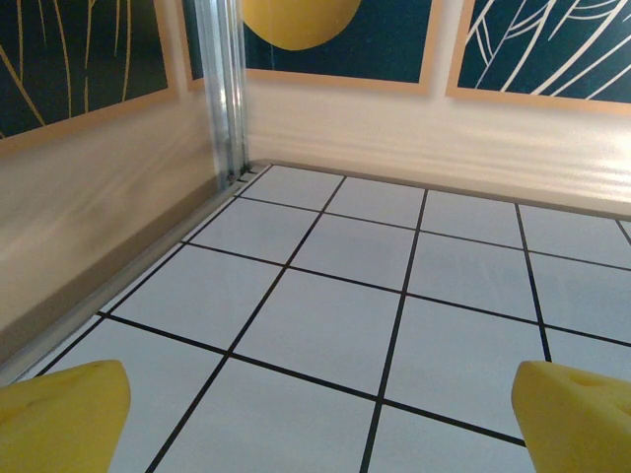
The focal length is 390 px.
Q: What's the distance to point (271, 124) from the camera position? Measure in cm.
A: It's roughly 51.9 centimeters from the lens.
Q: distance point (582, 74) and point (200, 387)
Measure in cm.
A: roughly 44.7 centimeters
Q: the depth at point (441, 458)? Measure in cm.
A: The depth is 19.8 centimeters.
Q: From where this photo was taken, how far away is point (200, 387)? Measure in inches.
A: Estimated at 9.1 inches.
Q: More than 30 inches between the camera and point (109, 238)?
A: no
